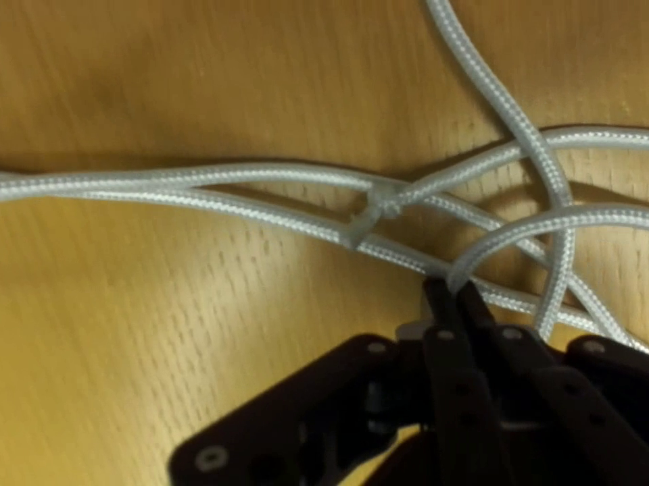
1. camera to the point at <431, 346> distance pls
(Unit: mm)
119
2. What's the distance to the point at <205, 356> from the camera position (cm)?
18.7
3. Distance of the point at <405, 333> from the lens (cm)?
14.2
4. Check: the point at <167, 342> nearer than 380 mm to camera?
yes
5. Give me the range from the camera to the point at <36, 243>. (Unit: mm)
180
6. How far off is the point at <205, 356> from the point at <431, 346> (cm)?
9.9
